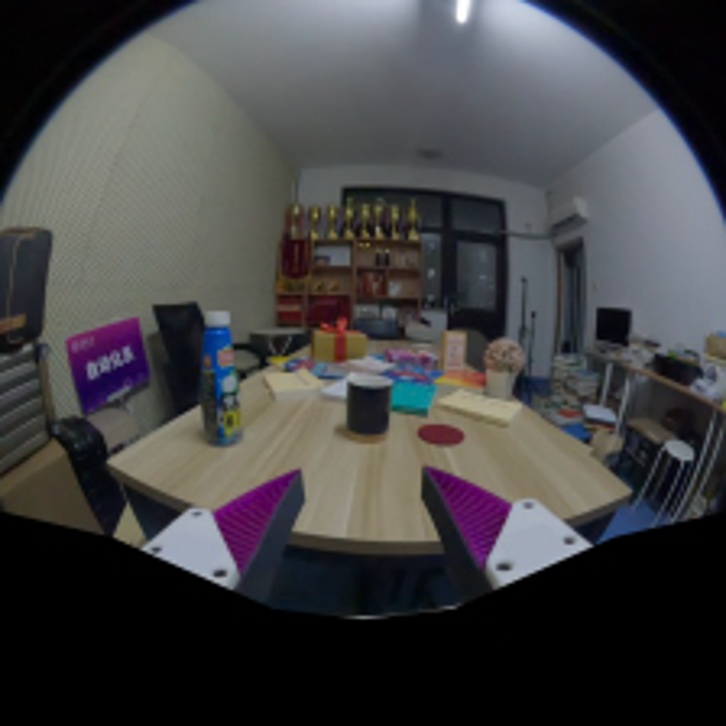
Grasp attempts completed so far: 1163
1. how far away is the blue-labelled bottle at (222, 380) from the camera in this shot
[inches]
I'd estimate 15.0 inches.
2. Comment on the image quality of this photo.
The photo is a rather soft, low-resolution fisheye view with black borders around it.
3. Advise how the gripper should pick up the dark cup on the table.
Close the jaws gently around its sides and keep it upright in case there is something inside.
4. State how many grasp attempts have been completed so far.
So far, 1163 grasp attempts have been completed.
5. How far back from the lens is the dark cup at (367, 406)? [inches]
Depth: 18.3 inches.
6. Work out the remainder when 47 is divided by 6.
The remainder is 5.
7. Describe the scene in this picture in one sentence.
A two-jawed gripper faces a wooden table holding a spray-can-like bottle, a dark cup, papers and a gift box, in a cluttered office with trophies on a shelving unit at the back.
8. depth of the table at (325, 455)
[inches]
Looks like 16.8 inches.
